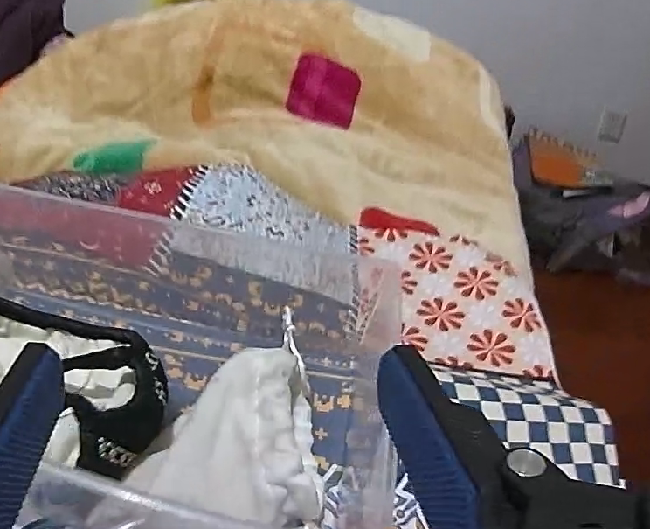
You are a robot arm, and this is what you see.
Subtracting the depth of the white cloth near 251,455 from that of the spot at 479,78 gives 50 cm.
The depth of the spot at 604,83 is 143 cm.
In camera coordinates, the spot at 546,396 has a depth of 33 cm.
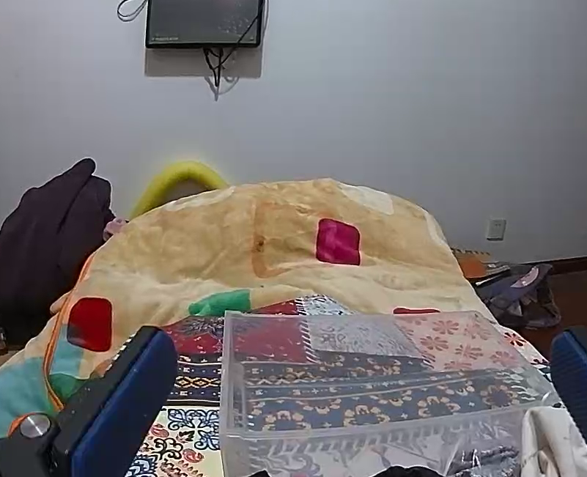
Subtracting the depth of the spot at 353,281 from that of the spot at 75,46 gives 64 cm.
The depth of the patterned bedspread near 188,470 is 31 cm.
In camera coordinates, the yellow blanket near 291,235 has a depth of 82 cm.
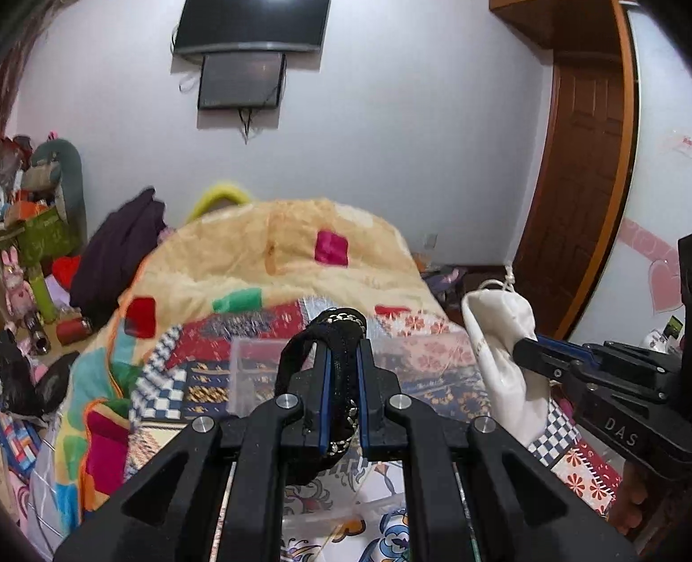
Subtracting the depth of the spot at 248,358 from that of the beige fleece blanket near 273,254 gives 37 cm.
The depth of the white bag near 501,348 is 16 cm.
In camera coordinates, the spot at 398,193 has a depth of 154 cm.
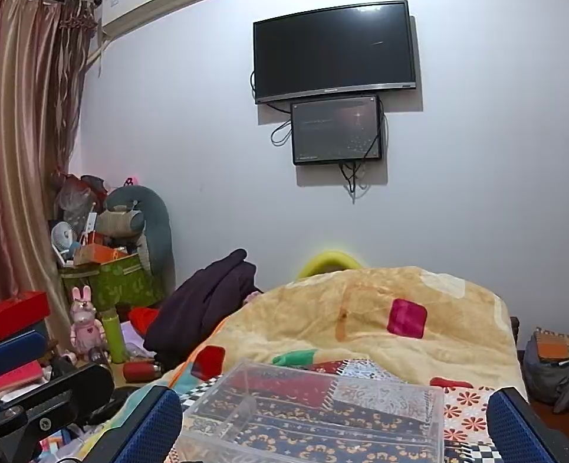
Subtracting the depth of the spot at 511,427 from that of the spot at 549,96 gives 115 cm.
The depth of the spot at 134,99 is 198 cm.
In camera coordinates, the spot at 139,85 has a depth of 195 cm.
